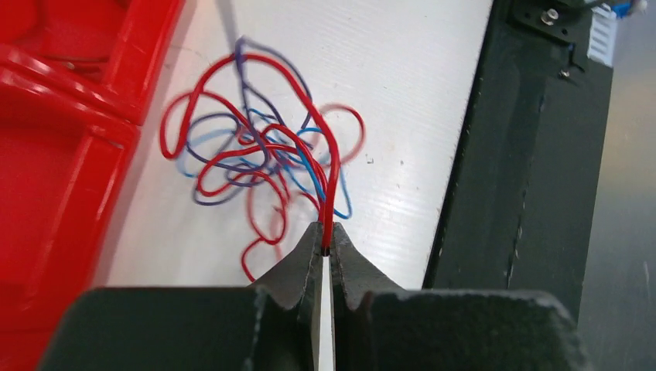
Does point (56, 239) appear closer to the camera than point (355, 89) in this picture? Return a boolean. true
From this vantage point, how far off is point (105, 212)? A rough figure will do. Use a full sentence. The camera's distance to point (105, 212) comes out to 0.19 metres.
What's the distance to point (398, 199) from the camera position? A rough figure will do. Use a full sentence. Point (398, 199) sits 0.26 metres from the camera.
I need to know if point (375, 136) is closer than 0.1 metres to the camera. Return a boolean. false
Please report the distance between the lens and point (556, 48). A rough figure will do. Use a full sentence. The depth of point (556, 48) is 0.31 metres.
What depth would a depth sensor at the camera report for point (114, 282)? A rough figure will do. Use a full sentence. Relative to the camera, point (114, 282) sits at a depth of 0.22 metres.
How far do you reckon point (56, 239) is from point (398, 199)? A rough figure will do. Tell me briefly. Straight-line distance, point (56, 239) to point (398, 199): 0.22 metres.
